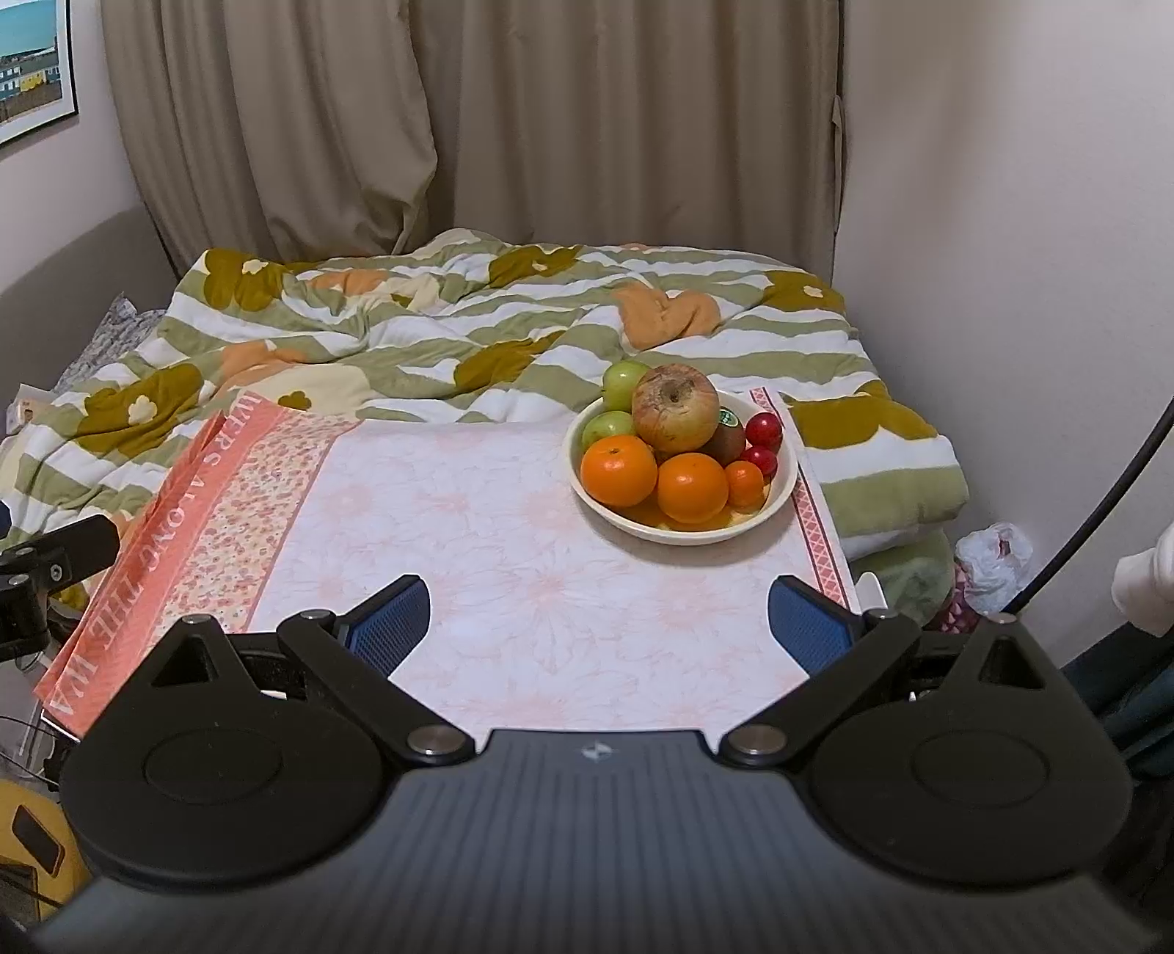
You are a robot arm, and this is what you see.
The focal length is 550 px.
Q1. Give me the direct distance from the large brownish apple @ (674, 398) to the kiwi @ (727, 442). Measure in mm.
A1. 69 millimetres.

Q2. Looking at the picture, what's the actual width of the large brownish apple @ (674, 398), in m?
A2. 0.069 metres.

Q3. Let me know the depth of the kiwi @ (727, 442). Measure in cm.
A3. 46.1 centimetres.

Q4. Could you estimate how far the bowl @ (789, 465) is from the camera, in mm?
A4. 446 millimetres.

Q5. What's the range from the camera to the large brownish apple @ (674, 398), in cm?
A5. 42.8 centimetres.

